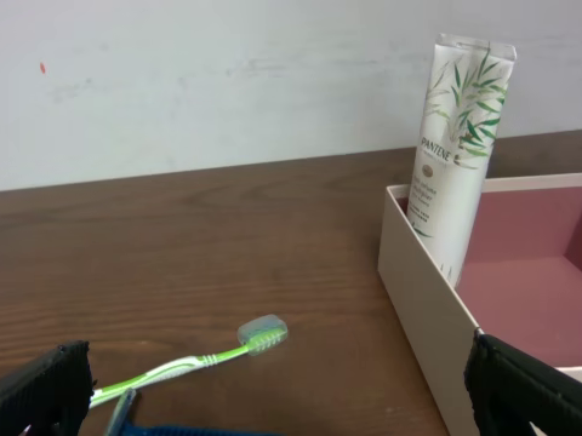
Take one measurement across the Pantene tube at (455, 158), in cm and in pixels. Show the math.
Physical span: about 4.8 cm
Edges: (418, 149), (486, 166)
Span in pixels = sqrt((486 - 418)^2 + (166 - 149)^2) = 70 px
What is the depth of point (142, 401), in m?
0.278
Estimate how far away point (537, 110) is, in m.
0.654
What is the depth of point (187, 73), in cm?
54.4
